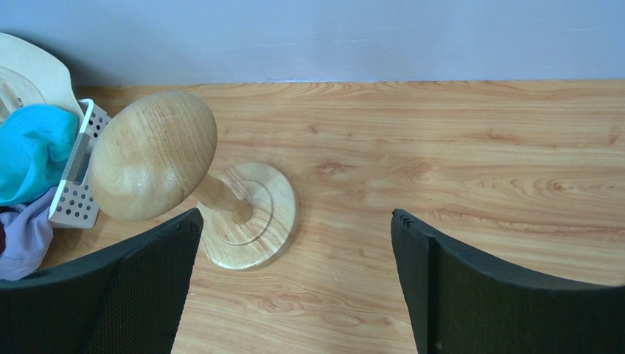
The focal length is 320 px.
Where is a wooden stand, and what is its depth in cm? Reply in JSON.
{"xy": [152, 154], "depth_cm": 24.2}
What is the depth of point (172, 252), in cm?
11.6
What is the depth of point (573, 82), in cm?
40.7
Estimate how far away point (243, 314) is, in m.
0.406
